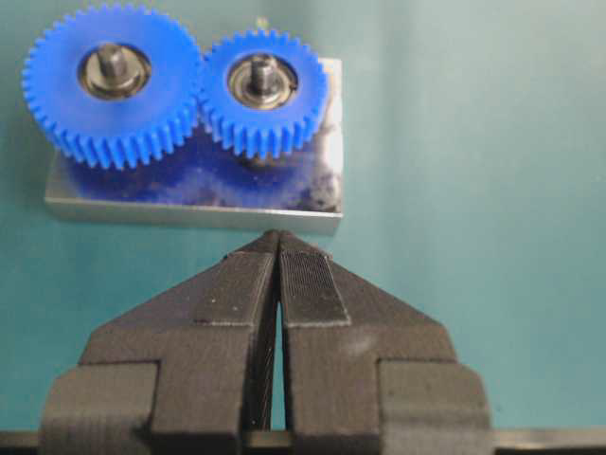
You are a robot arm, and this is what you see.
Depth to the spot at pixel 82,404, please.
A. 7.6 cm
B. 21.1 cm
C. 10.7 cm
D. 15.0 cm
A
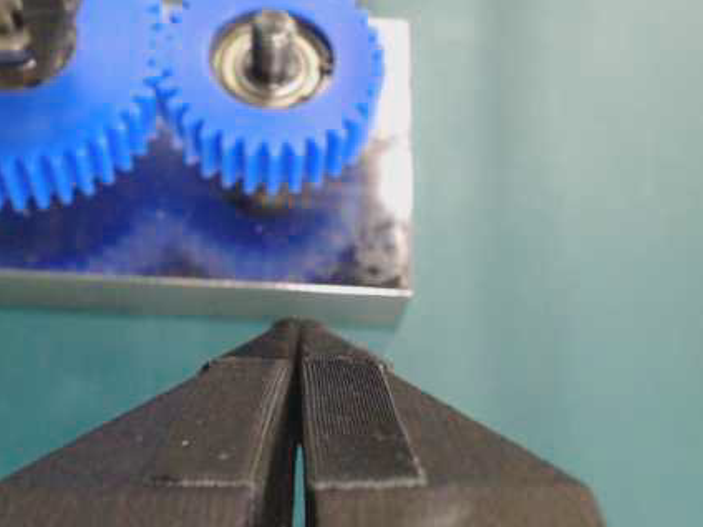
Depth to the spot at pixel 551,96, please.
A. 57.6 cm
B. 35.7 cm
B
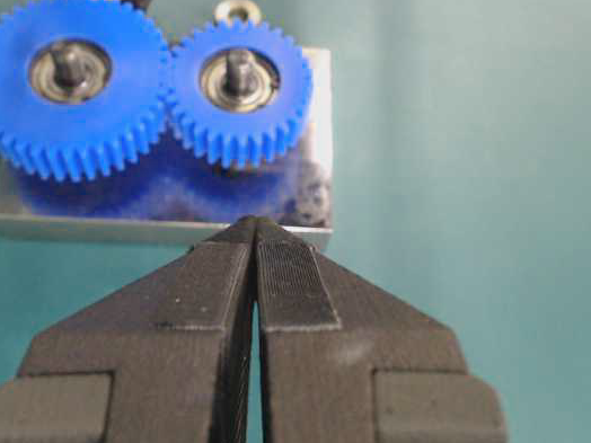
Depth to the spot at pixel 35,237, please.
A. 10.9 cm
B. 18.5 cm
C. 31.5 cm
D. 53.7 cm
C
